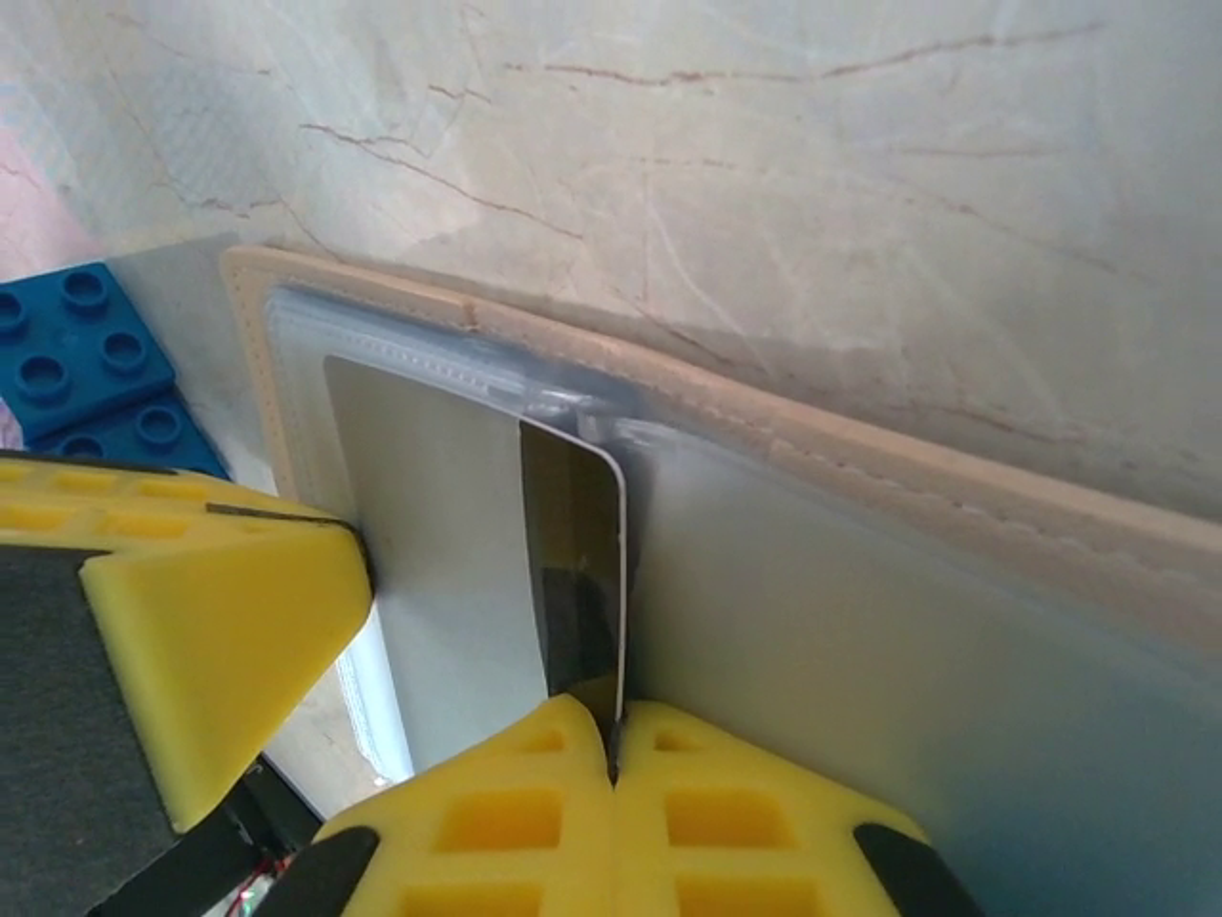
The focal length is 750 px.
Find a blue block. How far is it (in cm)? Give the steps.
Location: (83, 358)
Endpoints: (46, 276), (99, 415)
Span in pixels = √((99 - 46)² + (415 - 276)²) = 149 px
True span ≈ 3.3 cm
Distance = focal length · true span / span in pixels = 750 · 3.3 / 149 = 16.6 cm
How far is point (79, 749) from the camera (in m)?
0.083
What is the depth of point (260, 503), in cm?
11.6
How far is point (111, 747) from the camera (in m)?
0.085
